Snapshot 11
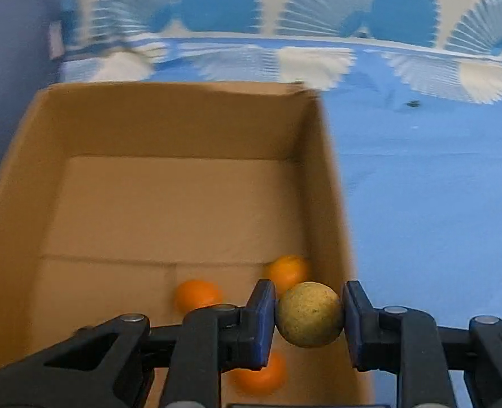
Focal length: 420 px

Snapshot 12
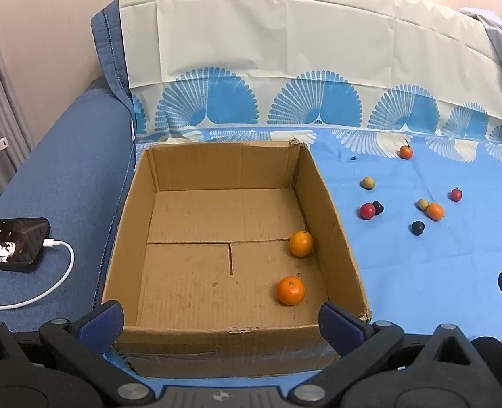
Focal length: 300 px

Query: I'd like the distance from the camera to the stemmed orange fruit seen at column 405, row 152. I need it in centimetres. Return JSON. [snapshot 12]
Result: {"result_cm": 70.7}
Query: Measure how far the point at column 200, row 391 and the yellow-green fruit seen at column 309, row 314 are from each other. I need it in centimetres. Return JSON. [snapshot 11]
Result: {"result_cm": 6.6}
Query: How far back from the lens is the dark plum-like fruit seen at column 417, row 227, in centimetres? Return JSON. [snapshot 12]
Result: {"result_cm": 52.5}
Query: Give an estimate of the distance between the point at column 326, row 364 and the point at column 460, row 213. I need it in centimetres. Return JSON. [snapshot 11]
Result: {"result_cm": 25.6}
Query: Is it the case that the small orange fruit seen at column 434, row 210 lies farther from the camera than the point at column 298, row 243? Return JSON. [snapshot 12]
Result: {"result": true}
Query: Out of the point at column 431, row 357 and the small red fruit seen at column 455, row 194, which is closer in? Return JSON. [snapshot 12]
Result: {"result": "point at column 431, row 357"}
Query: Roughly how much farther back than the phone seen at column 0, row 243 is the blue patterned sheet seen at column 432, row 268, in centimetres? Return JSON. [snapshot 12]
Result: {"result_cm": 20.2}
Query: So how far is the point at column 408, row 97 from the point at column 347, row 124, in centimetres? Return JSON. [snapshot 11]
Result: {"result_cm": 11.6}
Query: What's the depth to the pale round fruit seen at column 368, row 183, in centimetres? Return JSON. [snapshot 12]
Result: {"result_cm": 61.6}
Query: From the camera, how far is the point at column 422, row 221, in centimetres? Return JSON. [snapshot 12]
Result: {"result_cm": 55.8}
